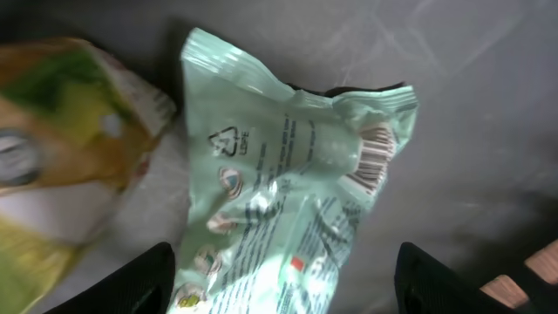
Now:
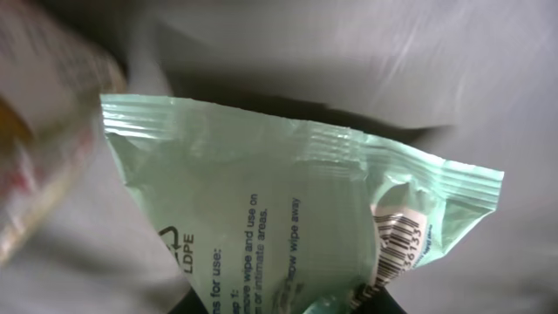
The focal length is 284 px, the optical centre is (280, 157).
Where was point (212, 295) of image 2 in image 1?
on the gripper
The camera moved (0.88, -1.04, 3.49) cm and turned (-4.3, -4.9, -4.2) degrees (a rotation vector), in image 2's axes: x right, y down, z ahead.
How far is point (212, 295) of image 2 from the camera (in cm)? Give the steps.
Same point in image 1: it moves with the camera, so can't triangulate
Depth by eye ≈ 6.1 cm
